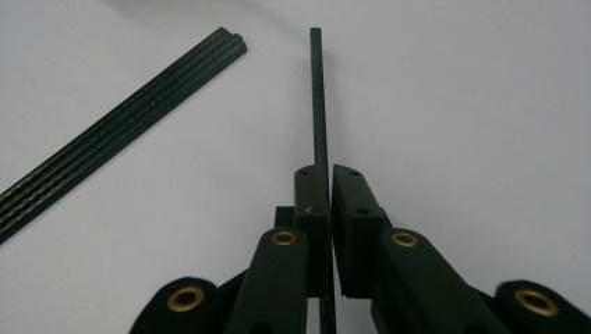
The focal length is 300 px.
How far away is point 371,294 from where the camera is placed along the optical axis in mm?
76

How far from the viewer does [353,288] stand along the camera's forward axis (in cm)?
7.7

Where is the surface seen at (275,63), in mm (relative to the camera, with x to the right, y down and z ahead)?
(-12, -63, 183)

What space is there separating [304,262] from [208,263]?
78 millimetres

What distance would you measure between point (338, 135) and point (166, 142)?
90 mm

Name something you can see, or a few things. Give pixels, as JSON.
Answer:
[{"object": "thin black stick", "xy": [318, 98]}]

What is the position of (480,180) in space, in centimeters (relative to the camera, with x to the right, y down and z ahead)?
(8.5, 0.6, 13.8)

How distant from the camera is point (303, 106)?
0.542 ft

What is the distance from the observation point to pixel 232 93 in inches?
6.80

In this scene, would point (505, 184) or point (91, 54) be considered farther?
point (91, 54)

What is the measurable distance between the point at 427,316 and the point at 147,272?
0.116 meters

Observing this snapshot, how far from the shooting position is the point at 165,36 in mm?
202

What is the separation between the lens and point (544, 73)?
0.167m

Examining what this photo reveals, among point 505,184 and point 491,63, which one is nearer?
point 505,184

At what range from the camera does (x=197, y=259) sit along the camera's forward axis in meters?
0.128

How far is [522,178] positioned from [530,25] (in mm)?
113

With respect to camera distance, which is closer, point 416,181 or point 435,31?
point 416,181

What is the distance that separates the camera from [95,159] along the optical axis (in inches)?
5.99
